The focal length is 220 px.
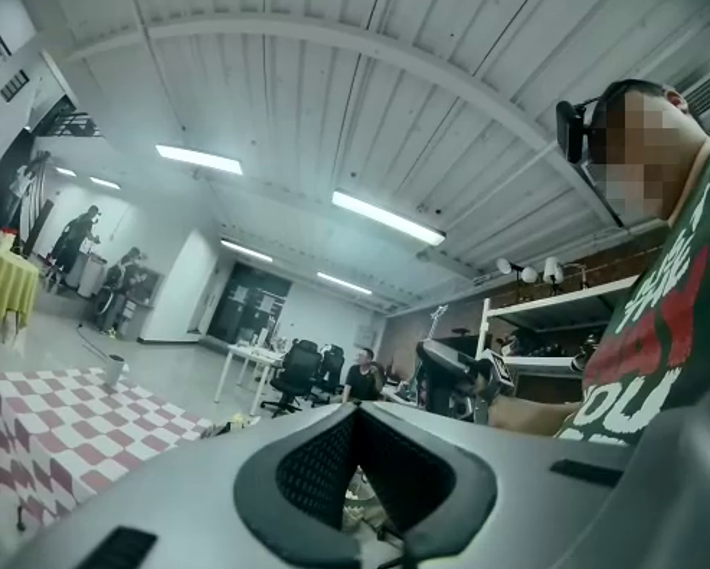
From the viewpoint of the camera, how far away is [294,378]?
2.831 meters

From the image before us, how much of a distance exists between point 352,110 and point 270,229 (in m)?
2.940

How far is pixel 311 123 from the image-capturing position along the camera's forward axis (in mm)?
1672

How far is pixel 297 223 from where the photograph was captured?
3455 millimetres

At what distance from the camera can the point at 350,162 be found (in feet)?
6.553

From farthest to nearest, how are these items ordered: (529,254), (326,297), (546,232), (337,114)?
(326,297), (529,254), (546,232), (337,114)

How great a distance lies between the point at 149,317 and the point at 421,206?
449.4cm

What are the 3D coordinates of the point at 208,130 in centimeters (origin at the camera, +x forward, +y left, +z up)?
(188.6, 161.1, 174.8)

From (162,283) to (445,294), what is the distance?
16.322 feet

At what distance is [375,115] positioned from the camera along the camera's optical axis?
4.865 feet

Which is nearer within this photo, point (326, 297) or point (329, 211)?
point (329, 211)

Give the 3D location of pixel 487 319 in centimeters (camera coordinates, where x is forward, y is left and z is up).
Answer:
(180.6, -121.8, -30.3)

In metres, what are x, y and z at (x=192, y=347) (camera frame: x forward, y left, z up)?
(4.096, 3.682, -1.382)

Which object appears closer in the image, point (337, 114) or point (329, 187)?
point (337, 114)

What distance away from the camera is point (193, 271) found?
12.704 ft

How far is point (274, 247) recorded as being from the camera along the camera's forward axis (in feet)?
14.448

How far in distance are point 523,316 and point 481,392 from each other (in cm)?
179.9

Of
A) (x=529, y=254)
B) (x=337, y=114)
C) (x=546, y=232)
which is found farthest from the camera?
(x=529, y=254)

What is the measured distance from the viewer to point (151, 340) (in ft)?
9.706

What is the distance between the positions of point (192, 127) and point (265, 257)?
103.77 inches

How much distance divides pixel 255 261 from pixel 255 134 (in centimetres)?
331.5

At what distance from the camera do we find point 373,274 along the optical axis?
4.501m

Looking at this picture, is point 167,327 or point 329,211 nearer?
point 329,211
